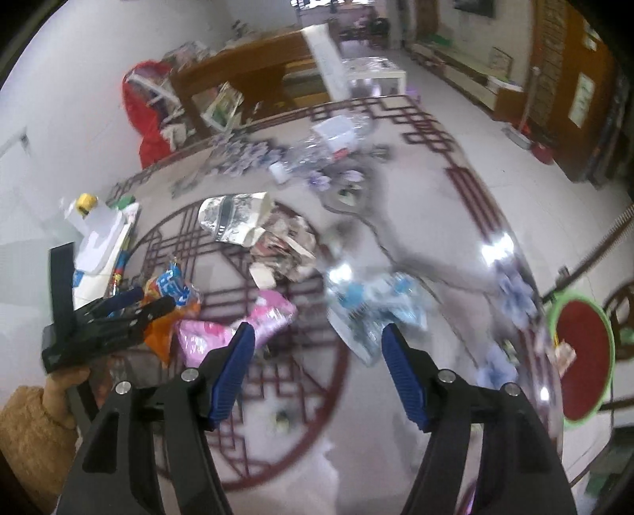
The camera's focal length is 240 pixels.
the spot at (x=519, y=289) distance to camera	21 cm
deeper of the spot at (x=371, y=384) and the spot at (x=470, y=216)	The spot at (x=470, y=216)
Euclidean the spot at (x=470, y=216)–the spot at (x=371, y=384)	24 cm
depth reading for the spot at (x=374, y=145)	36 cm
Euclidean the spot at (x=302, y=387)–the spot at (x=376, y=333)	9 cm
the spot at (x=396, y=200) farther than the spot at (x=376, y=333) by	9 cm
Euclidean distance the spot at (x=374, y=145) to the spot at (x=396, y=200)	13 cm
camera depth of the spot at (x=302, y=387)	22 cm
